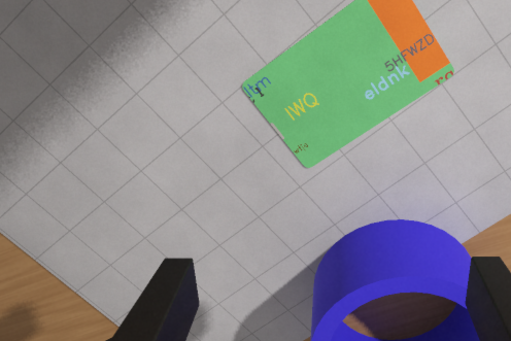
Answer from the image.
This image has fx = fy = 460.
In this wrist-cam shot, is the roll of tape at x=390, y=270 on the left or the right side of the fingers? Right.
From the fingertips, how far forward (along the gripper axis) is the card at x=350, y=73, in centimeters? Approximately 10.8 cm.
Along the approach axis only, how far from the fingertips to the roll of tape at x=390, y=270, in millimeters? Approximately 67 mm.
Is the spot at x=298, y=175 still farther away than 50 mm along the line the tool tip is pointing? Yes.
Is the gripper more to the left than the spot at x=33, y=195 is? No.
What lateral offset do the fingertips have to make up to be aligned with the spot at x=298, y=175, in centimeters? Left 1.6 cm.
